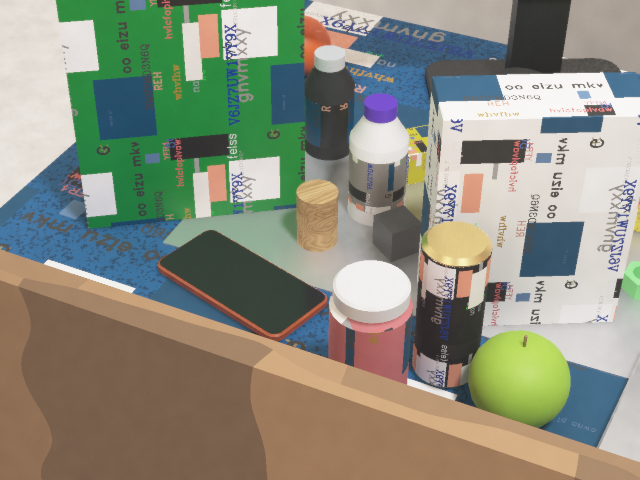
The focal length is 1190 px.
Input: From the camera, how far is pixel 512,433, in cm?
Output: 51.5cm
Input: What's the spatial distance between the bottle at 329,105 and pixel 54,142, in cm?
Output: 170.3cm
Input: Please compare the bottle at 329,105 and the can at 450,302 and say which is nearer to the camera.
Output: the can
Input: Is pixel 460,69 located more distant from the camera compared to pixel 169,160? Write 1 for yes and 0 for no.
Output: 1
